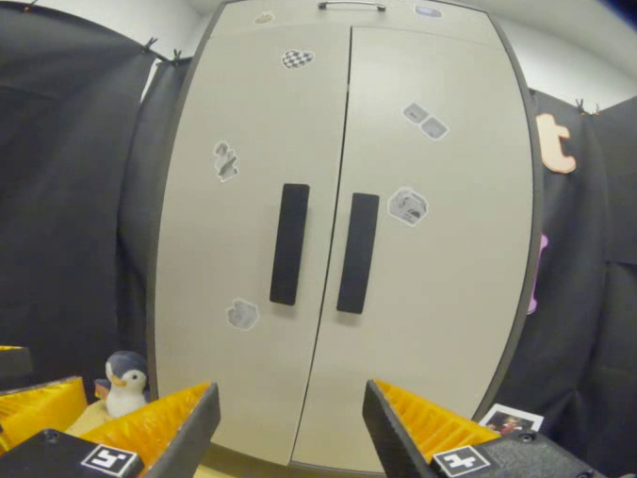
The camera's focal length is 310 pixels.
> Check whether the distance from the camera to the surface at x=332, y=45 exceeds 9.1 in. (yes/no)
Yes.
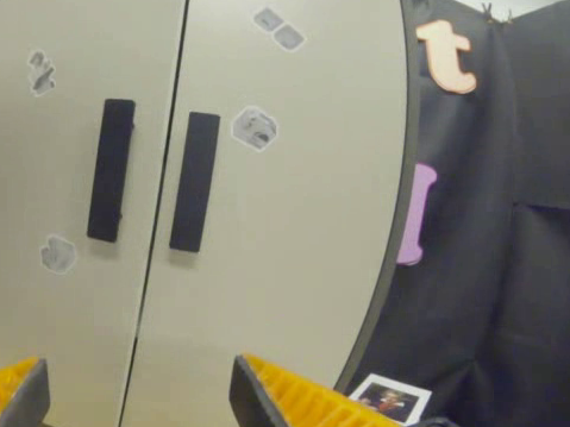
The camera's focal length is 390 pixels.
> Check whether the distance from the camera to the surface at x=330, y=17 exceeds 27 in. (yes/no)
No.
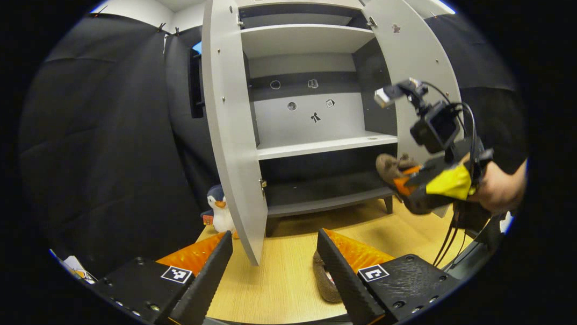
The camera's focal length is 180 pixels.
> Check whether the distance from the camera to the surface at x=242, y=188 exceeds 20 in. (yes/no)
No.
